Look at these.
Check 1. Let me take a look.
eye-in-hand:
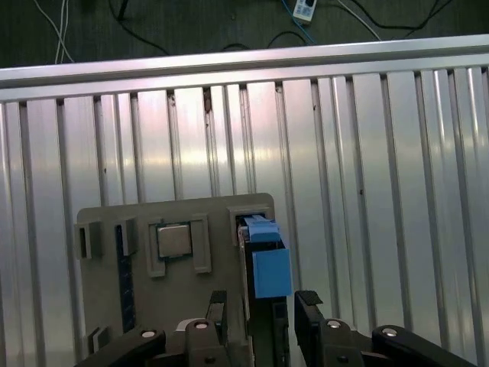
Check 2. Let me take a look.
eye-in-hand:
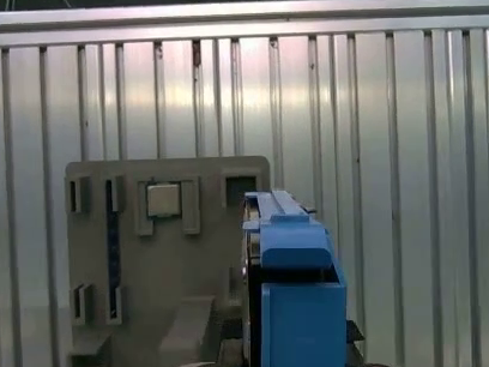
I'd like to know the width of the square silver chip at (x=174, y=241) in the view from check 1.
The square silver chip at (x=174, y=241) in the view from check 1: about 0.032 m.
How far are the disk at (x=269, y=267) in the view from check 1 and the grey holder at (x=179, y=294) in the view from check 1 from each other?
0.180 m or so.
